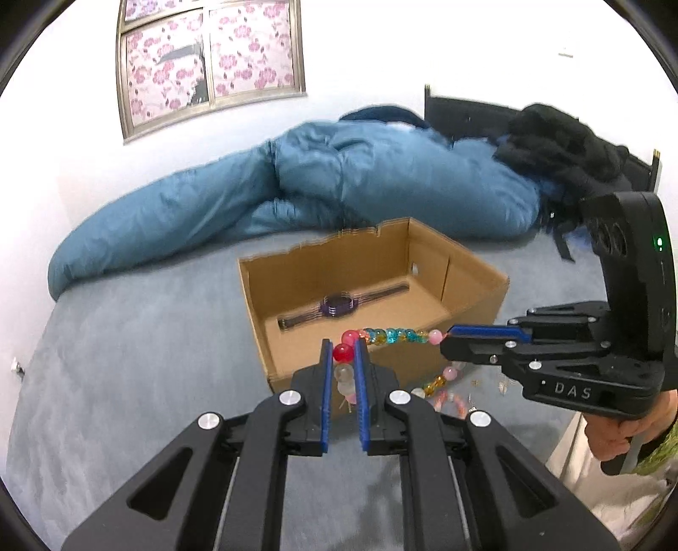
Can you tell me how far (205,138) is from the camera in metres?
1.41

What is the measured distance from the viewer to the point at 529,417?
8.74 inches

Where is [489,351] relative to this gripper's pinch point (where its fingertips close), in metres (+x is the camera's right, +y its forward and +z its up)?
(0.088, 0.000, -0.003)

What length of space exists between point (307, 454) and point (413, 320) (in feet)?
1.11

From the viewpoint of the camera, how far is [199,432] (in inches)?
2.26

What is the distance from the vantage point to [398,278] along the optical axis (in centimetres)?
47.3

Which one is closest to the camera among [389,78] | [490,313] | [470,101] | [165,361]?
[490,313]

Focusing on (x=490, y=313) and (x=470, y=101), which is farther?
(x=470, y=101)

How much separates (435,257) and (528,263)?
1.013 ft

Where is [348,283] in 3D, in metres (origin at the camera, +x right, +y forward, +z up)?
(0.015, 0.440, 0.003)

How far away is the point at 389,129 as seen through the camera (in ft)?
1.83

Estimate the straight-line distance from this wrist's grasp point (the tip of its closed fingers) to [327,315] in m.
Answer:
0.27

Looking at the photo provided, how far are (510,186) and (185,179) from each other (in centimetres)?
92.5

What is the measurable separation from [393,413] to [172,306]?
0.50 m

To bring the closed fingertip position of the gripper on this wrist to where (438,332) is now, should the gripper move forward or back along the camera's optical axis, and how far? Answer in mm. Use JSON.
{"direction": "forward", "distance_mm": 38}

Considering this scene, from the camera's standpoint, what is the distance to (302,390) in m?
0.08

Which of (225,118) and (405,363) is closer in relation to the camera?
(405,363)

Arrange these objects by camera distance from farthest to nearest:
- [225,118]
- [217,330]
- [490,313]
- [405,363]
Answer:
1. [225,118]
2. [217,330]
3. [490,313]
4. [405,363]

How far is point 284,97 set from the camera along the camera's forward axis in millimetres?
1485

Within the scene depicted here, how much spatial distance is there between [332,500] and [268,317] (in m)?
0.29

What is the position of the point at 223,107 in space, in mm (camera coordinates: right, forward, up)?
(-795, 1356, 1225)

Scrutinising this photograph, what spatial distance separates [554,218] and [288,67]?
6.443ft

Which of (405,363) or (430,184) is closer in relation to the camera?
(405,363)

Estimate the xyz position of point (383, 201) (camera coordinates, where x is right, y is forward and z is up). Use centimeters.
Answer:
(9.4, 52.4, 17.6)

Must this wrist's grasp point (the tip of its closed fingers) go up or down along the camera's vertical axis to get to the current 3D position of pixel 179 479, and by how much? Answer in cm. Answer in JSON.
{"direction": "down", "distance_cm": 1.7}

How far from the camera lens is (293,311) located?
16.18 inches

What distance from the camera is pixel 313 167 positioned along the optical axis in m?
0.54
